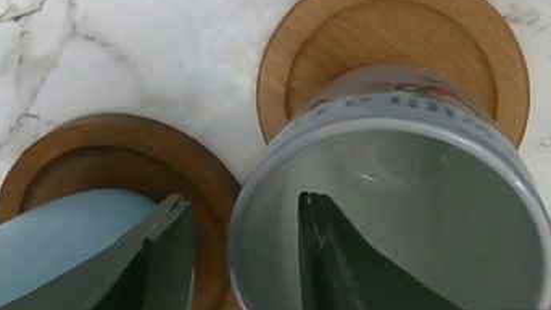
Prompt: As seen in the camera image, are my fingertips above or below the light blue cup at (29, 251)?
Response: Above

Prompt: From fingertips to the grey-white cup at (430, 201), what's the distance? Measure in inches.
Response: 2.9 in

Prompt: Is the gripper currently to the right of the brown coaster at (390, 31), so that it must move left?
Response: Nope

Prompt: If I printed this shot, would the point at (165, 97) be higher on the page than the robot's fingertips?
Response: Yep

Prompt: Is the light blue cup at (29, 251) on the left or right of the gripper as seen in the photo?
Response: Left

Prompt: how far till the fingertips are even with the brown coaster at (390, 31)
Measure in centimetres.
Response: 7.4 cm

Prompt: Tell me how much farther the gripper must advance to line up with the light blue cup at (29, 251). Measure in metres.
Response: 0.006 m

